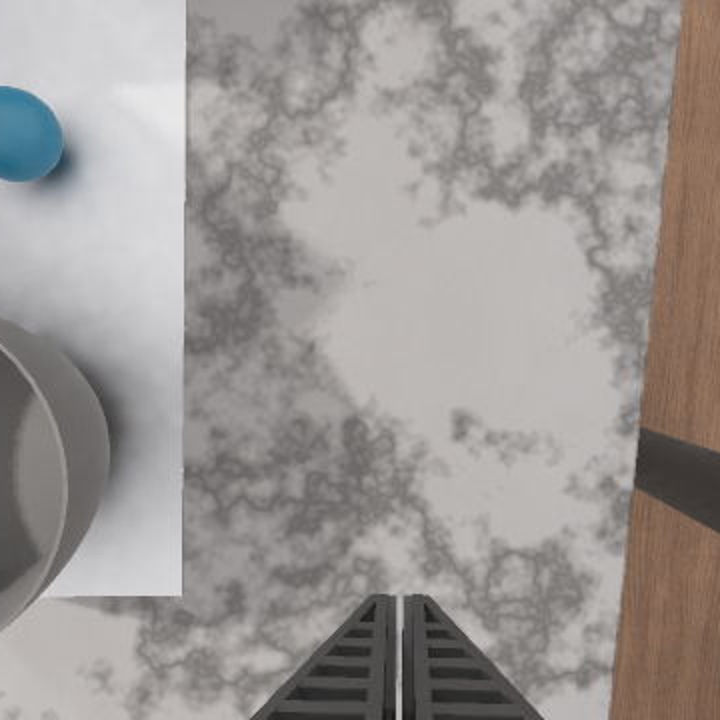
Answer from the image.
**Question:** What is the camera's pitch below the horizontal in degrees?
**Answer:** 88

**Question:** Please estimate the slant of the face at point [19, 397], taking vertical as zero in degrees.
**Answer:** 90

